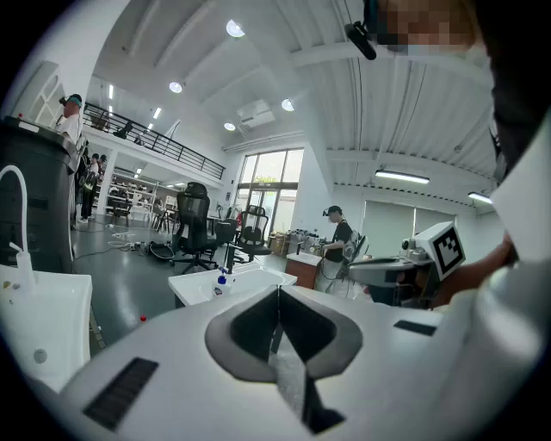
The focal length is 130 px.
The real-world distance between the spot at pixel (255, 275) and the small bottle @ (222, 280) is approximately 0.53m.
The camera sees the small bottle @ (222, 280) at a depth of 0.40m.
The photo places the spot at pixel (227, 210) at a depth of 5.74m.
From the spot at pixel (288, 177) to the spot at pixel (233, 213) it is 2.87m.
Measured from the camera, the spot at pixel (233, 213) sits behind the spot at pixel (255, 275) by 4.79m.
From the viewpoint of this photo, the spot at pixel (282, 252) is 4.08m away.
